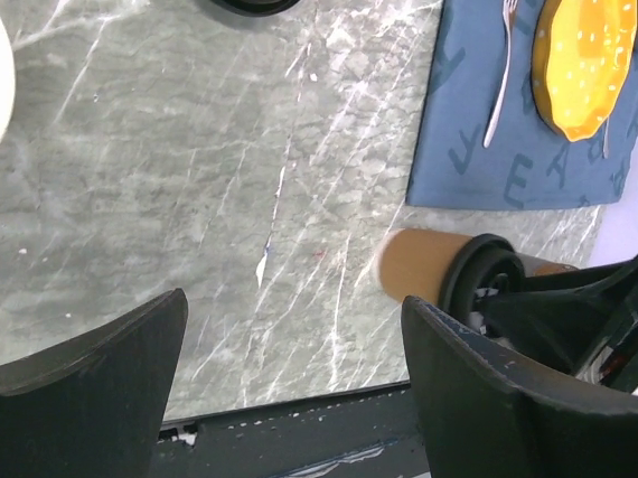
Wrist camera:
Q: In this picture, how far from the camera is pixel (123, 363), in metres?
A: 0.100 metres.
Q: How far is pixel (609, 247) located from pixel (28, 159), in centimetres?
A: 79.2 centimetres.
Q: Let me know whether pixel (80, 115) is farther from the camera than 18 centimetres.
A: Yep.
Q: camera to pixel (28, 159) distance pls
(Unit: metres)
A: 0.218 metres.
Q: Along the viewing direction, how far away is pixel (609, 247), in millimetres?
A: 712 millimetres.
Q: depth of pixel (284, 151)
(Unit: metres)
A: 0.308 metres.
